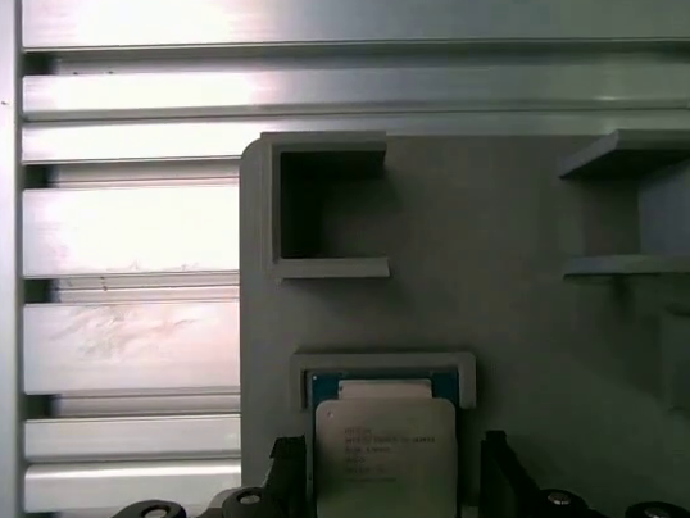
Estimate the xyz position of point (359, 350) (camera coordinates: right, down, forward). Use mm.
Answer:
(5, 30, 169)

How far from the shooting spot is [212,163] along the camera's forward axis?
7.07 inches

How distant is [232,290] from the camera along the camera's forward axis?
17.8cm

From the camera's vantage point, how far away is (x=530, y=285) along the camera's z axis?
0.169 metres

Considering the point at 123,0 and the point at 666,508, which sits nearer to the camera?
the point at 666,508

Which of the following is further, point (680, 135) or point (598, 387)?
point (598, 387)

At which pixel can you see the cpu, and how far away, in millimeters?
(386,464), 153 millimeters

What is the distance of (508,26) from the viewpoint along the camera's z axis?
0.583 ft

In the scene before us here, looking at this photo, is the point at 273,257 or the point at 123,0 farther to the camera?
the point at 123,0

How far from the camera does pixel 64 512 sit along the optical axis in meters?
0.178

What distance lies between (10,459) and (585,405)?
0.196 meters

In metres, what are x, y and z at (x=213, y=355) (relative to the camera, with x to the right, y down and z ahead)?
(-0.045, 0.033, 0.177)

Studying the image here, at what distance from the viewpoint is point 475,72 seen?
7.02 inches

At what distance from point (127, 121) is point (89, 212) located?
35 mm

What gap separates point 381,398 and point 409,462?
0.021m

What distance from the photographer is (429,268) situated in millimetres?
169

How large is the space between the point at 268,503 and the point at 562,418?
10.6 cm

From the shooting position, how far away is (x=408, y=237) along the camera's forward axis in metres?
0.170
